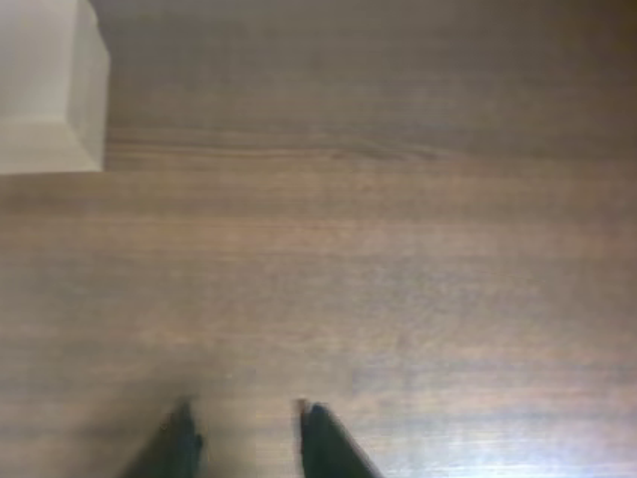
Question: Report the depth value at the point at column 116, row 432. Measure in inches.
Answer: Somewhere near 15.2 in.

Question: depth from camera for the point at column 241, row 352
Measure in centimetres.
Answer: Its depth is about 41.9 cm.

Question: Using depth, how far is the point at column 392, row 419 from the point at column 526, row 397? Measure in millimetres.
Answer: They're about 118 mm apart.

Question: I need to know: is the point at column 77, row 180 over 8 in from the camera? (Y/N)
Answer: Y

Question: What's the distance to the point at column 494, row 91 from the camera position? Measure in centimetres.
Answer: That's 53.8 cm.

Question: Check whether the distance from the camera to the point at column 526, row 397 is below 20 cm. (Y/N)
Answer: N

